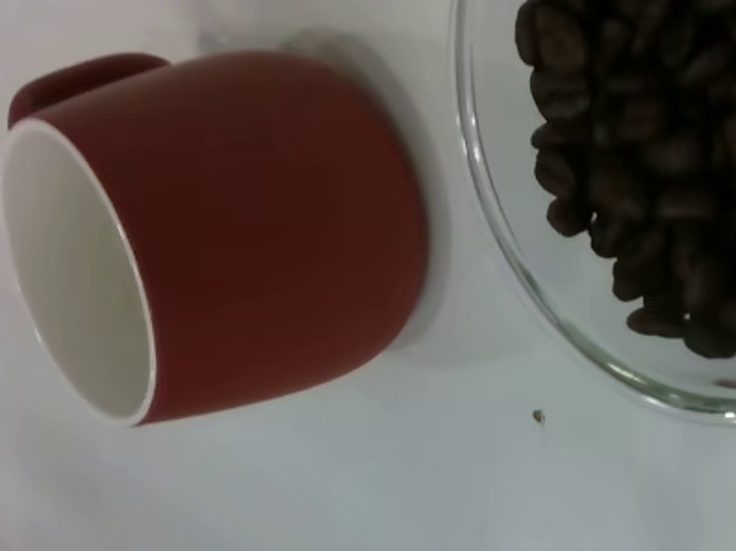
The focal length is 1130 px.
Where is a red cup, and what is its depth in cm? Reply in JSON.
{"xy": [214, 214], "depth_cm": 26.8}
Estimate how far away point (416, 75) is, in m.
0.298
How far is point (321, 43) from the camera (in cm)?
32.2
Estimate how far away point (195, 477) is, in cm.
49.3
